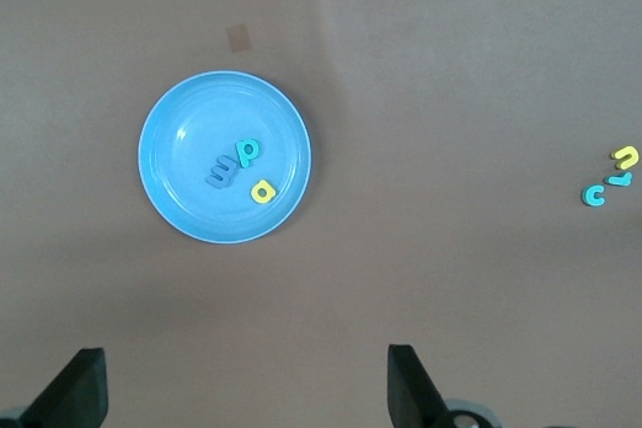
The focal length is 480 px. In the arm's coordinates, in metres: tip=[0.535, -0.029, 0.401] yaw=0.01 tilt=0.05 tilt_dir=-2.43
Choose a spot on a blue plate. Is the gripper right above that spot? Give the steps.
Blue plate: pixel (228, 114)
Spot straight below the gripper: (282, 188)
Gap right in the picture ≈ -0.062 m
Gap up in the picture ≈ 0.087 m
Picture right, in the arm's axes = (cos(yaw), sin(yaw)) = (cos(0.01), sin(0.01)) = (1.000, 0.010)
Picture up, in the arm's axes = (-sin(yaw), cos(yaw)) = (-0.010, 1.000)
Move = gap right × picture right + gap up × picture up = -0.062 × (1.000, 0.010) + 0.087 × (-0.010, 1.000) = (-0.063, 0.086) m
New position = tip + move = (0.535, -0.029) + (-0.063, 0.086) = (0.472, 0.057) m
Length of the move = √((-0.063)² + 0.086²) = 0.107 m
Lined up (within 0.02 m)? 0.107 ≥ 0.02, so no
